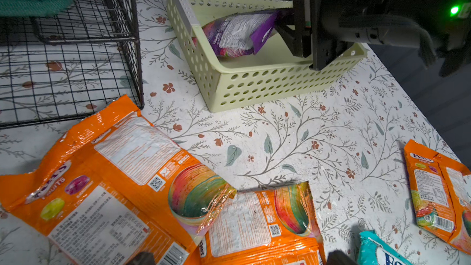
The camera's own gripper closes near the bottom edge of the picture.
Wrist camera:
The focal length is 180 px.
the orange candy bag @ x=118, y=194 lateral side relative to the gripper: left
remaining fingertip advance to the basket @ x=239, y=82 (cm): 16.9
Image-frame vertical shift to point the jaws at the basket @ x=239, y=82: up
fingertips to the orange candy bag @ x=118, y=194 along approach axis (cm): 6.8
